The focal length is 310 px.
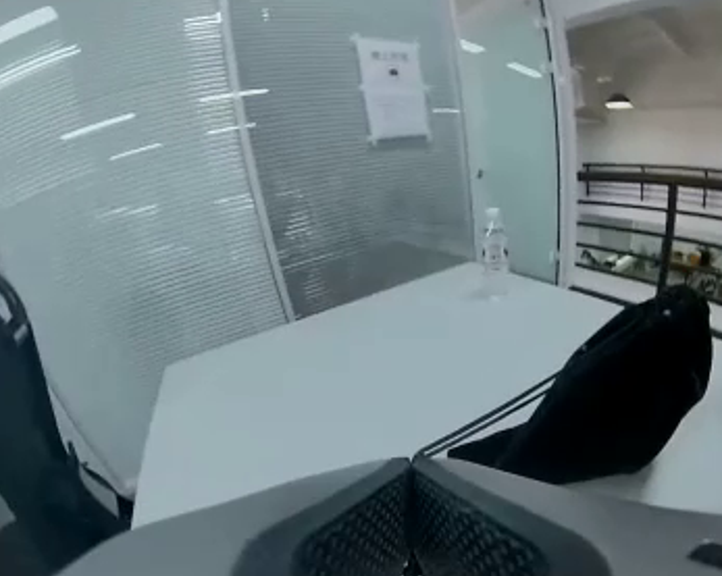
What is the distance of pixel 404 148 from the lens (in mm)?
1413

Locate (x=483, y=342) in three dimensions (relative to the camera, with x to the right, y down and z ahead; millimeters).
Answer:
(237, 105, 571)

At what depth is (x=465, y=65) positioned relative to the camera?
148.0cm

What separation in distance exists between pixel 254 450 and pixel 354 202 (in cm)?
114.4

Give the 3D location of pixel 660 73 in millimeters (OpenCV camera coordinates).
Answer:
(3749, -2936, 2538)

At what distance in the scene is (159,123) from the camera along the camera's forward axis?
1.008m

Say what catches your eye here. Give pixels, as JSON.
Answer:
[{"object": "black office chair", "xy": [1, 377]}, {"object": "bag", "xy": [612, 387]}]

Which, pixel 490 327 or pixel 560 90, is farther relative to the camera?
pixel 560 90

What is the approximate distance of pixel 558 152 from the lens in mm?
1898

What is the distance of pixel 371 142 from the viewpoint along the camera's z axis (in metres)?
1.344

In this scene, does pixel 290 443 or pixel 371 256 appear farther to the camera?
pixel 371 256

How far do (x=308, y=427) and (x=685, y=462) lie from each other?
515 millimetres

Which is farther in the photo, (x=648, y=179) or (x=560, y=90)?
(x=560, y=90)

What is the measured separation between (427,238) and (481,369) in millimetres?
1173

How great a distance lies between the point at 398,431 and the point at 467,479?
36.1 centimetres

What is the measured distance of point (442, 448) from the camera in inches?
14.22

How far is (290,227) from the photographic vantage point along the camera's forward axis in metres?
1.298

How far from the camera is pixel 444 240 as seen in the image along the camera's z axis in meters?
1.635
